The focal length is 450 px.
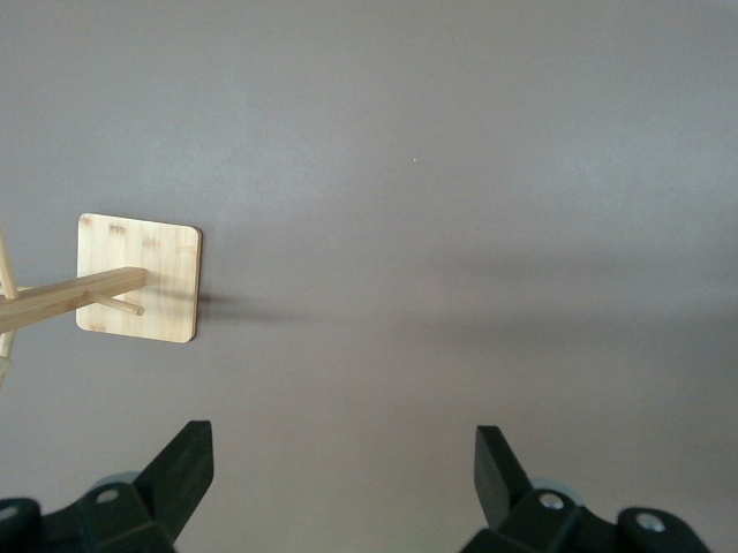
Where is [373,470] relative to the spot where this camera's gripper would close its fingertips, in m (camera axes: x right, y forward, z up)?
(0.011, 0.482, -0.213)

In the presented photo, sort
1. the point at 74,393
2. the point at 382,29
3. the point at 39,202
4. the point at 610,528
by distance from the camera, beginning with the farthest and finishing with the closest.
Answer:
1. the point at 74,393
2. the point at 39,202
3. the point at 382,29
4. the point at 610,528

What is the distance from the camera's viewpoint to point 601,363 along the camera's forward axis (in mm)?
620

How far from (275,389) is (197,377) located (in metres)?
0.110

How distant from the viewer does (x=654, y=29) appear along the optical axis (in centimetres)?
55.4

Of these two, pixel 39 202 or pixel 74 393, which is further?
pixel 74 393

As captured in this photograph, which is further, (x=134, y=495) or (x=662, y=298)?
(x=662, y=298)

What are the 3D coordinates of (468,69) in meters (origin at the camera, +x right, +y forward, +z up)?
(0.122, 0.563, 0.268)

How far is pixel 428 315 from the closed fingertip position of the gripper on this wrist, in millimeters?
456

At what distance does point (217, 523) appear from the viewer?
0.663 metres

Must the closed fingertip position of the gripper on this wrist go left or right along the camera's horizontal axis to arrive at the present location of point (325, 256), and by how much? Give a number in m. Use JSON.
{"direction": "left", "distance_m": 0.052}

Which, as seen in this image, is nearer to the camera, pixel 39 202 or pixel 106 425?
pixel 39 202

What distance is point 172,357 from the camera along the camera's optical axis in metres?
0.625

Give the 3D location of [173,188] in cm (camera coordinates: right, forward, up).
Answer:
(-26.3, 58.9, 12.3)

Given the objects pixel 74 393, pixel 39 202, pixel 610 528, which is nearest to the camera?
pixel 610 528

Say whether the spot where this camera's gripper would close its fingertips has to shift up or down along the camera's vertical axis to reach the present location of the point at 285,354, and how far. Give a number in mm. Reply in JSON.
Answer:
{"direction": "down", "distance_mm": 39}

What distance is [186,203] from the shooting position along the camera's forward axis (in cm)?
59.2

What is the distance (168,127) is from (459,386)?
52.2 centimetres

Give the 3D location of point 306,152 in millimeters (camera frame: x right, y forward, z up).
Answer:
(-86, 580, 168)

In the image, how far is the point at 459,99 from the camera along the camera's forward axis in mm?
568

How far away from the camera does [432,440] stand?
0.639 meters

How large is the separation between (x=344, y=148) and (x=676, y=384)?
22.23 inches

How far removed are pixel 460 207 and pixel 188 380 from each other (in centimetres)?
44.7

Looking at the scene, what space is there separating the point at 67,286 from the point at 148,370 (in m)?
0.215

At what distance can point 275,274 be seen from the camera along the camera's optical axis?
60.5 centimetres

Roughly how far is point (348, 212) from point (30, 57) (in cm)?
44.9

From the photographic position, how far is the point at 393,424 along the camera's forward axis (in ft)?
2.085
